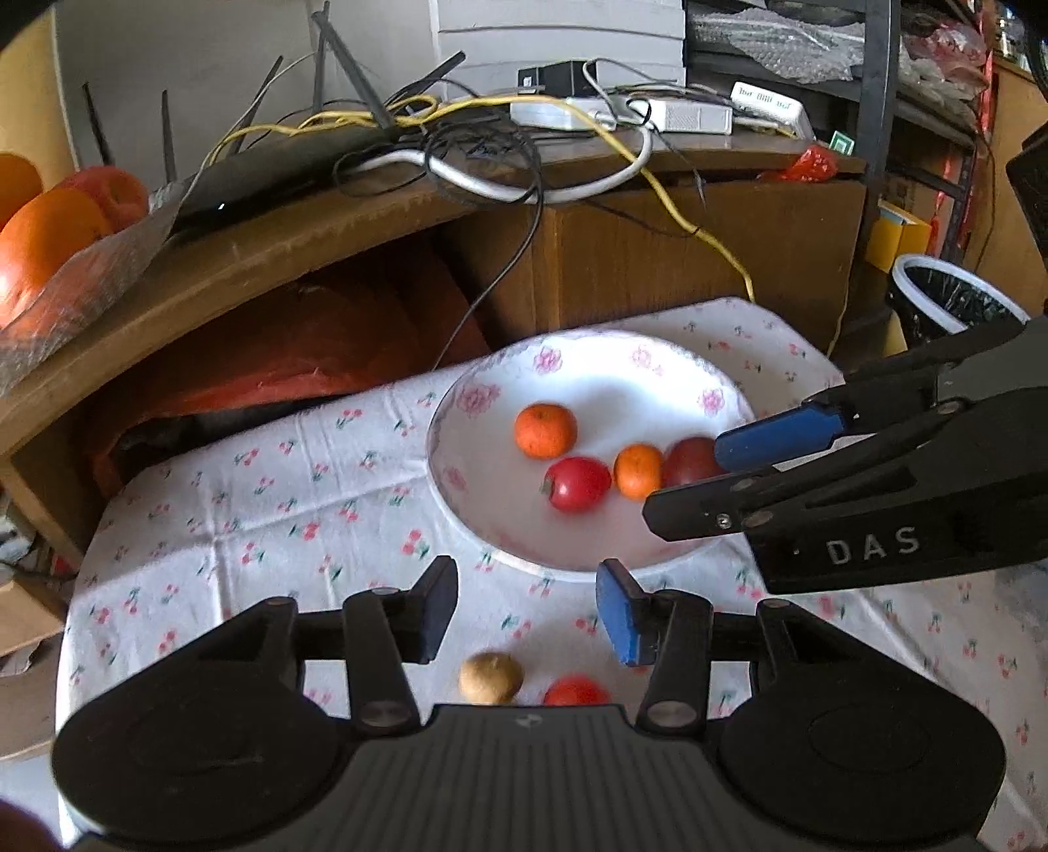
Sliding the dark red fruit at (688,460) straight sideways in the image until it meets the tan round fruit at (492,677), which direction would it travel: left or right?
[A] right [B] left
[B]
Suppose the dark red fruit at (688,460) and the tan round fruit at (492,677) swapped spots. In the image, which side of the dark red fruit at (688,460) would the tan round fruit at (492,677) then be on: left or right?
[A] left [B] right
[B]
